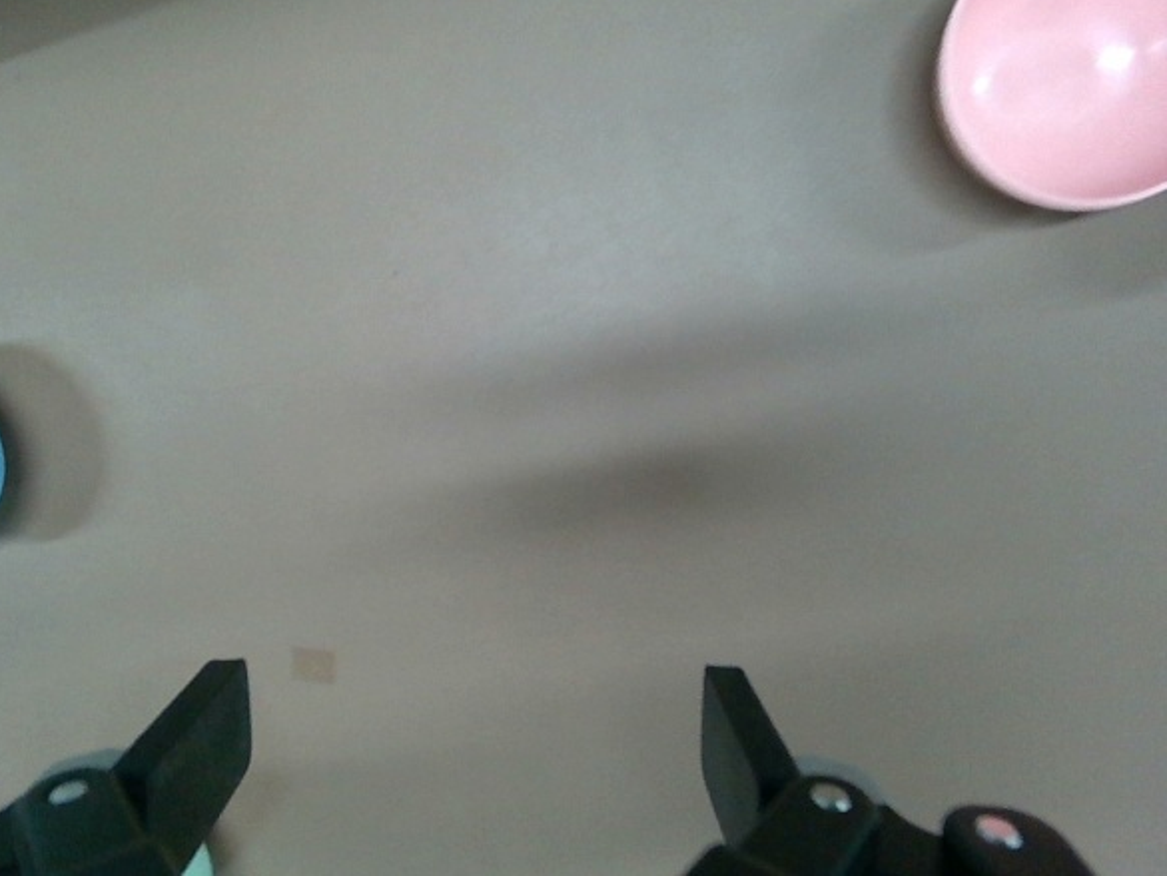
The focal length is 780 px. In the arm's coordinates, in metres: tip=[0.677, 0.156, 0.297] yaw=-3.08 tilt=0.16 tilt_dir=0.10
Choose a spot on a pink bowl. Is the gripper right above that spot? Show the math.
Pink bowl: at (1054, 46)
Spot straight below the gripper: (591, 440)
Offset right in the picture ≈ 0.232 m
Offset up in the picture ≈ 0.205 m
Picture right, in the arm's axes = (cos(yaw), sin(yaw)) = (cos(-3.08), sin(-3.08)) = (-0.998, -0.062)
Picture up, in the arm's axes = (-sin(yaw), cos(yaw)) = (0.062, -0.998)
Move = offset right * picture right + offset up * picture up = 0.232 * (-0.998, -0.062) + 0.205 * (0.062, -0.998) = (-0.219, -0.219) m
Target = tip + move = (0.677, 0.156) + (-0.219, -0.219) = (0.458, -0.063) m
Length of the move = sqrt((-0.219)^2 + (-0.219)^2) = 0.310 m
Lined up (within 0.02 m)? 0.310 >= 0.02, so no
